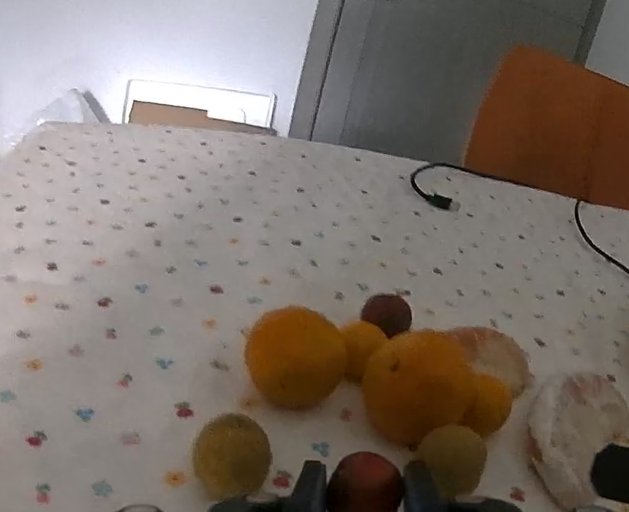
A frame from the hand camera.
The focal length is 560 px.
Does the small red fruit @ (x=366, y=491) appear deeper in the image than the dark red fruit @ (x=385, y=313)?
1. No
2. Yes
1

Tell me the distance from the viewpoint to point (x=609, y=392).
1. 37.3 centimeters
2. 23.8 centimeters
2

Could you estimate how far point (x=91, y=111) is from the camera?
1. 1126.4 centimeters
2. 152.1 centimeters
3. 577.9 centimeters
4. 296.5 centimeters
2

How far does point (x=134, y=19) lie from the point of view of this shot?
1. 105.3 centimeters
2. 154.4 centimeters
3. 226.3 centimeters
2

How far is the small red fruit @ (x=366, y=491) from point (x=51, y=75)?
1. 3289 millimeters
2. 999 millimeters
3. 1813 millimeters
3

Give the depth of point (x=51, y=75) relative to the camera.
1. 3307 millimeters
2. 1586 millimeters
2

